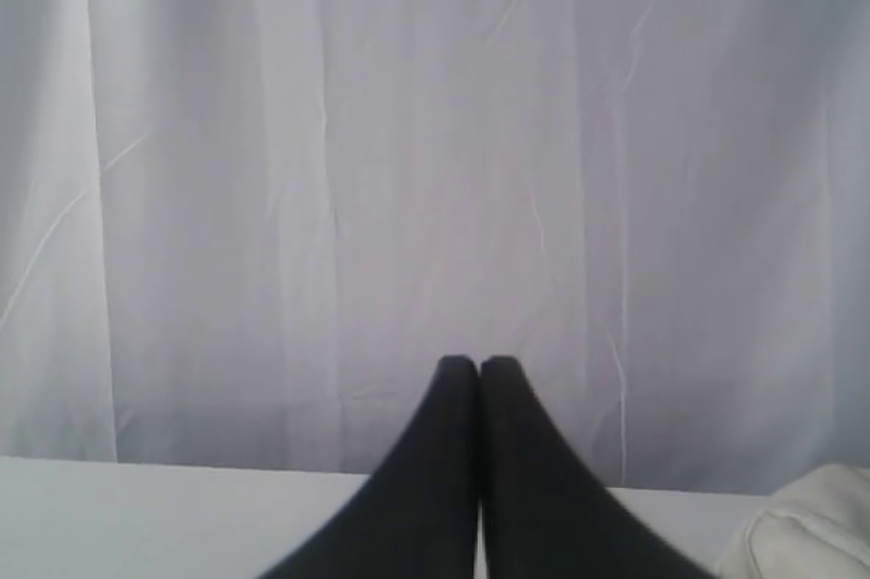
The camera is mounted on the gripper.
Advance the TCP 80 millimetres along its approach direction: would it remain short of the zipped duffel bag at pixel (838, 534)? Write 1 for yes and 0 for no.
1
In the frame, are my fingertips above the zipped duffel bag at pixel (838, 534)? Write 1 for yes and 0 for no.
1.
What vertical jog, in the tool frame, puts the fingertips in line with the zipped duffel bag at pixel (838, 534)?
Down: 151 millimetres.
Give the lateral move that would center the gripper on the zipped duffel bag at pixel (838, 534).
Right: 147 millimetres.
